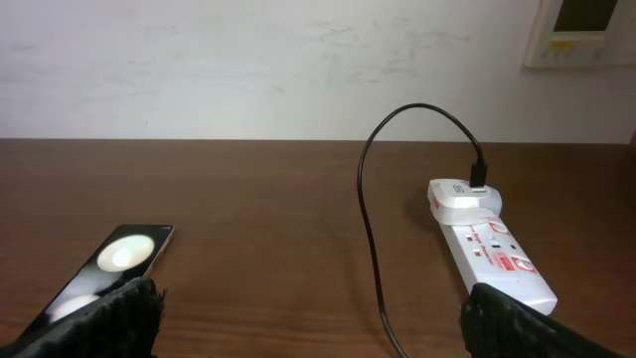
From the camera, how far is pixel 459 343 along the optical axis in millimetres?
261

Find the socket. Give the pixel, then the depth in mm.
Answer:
[493, 248], 320 mm

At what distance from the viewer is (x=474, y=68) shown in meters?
0.54

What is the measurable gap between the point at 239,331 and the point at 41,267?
0.788 ft

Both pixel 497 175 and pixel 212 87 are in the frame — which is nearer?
pixel 497 175

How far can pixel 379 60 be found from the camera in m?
0.55

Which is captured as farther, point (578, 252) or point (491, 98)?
point (491, 98)

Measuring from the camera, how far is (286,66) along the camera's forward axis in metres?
0.56

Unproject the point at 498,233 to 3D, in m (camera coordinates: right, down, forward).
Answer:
(0.195, 0.059, 0.341)

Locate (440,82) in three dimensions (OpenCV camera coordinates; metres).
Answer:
(0.218, -0.166, 0.557)

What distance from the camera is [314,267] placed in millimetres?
337

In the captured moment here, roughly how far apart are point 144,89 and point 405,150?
48.8 cm

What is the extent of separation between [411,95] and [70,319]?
579 mm

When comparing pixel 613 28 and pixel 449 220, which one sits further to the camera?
pixel 613 28

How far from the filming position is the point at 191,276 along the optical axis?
1.070ft

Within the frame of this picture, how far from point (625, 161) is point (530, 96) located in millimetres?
187

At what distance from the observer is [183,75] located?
0.57m

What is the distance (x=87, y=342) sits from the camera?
0.07m
